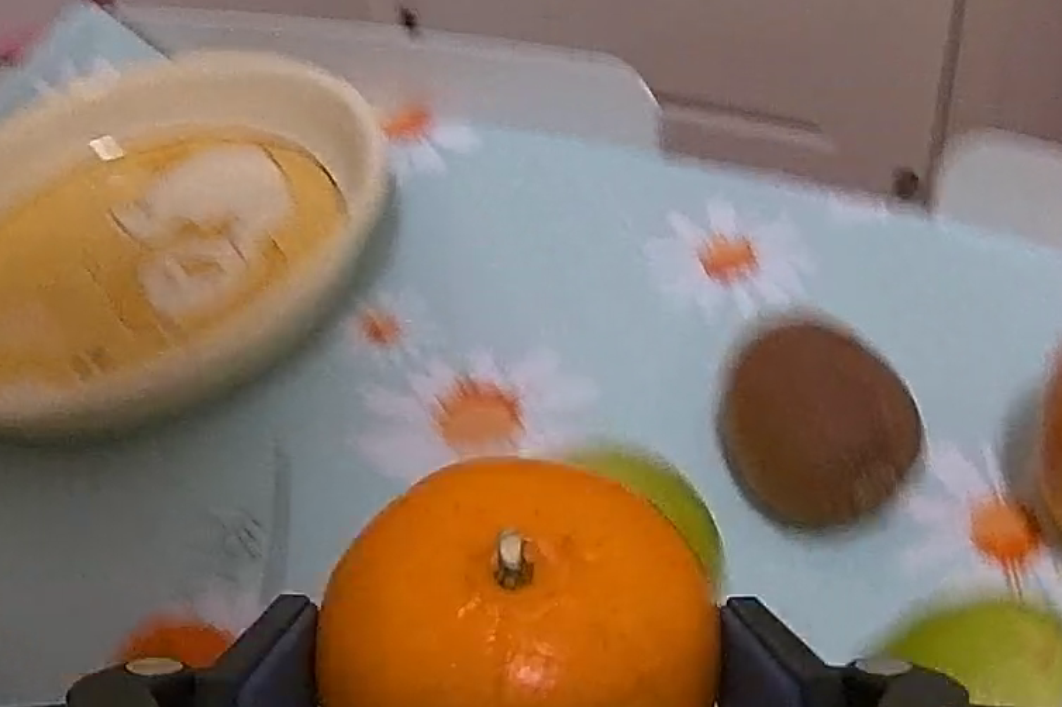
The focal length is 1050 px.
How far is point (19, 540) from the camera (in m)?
0.290
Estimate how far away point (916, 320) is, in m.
0.316
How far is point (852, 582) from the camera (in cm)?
25.6
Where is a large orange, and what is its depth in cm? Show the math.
Pixel: (514, 635)
Edges: (317, 657), (716, 657)
Apparent size = 716 - 317 = 399 px
Real size ≈ 4.9 cm
Distance = focal length · real size / apparent size = 1050 · 4.9 / 399 = 12.9 cm
